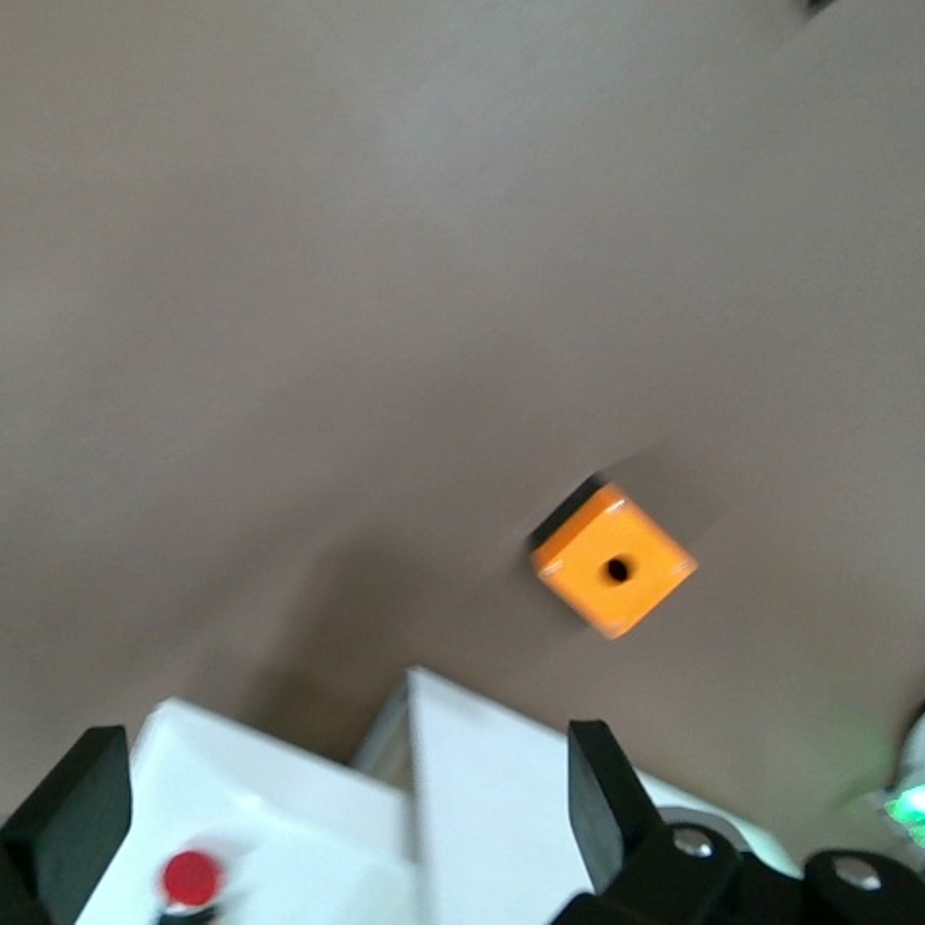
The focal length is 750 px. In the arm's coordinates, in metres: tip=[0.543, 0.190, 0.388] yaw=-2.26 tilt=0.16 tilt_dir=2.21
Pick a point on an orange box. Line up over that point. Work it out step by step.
Orange box: at (600, 554)
Going straight down, the gripper lands at: (397, 399)
Offset right in the picture ≈ 0.139 m
Offset up in the picture ≈ -0.097 m
Picture right, in the arm's axes = (cos(yaw), sin(yaw)) = (cos(-2.26), sin(-2.26)) = (-0.636, -0.772)
Picture up, in the arm's axes = (-sin(yaw), cos(yaw)) = (0.772, -0.636)
Move = offset right × picture right + offset up × picture up = 0.139 × (-0.636, -0.772) + (-0.097) × (0.772, -0.636) = (-0.163, -0.046) m
Target = tip + move = (0.543, 0.190) + (-0.163, -0.046) = (0.380, 0.144) m
Distance to move = √((-0.163)² + (-0.046)²) = 0.169 m
Already lined up (within 0.02 m)? 0.169 ≥ 0.02, so no
